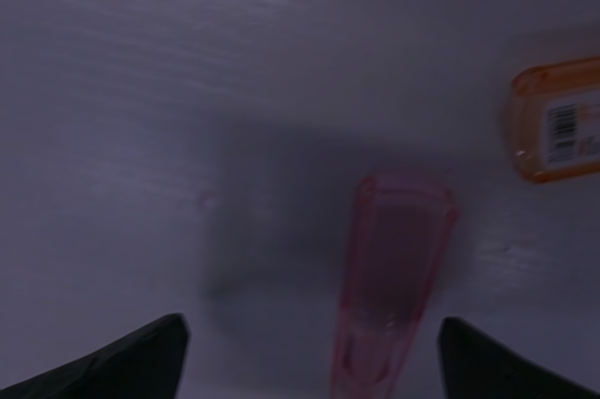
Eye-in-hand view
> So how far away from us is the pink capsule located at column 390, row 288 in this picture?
That's 0.142 m.
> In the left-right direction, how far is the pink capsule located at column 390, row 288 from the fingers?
Close to 0.023 m to the right.
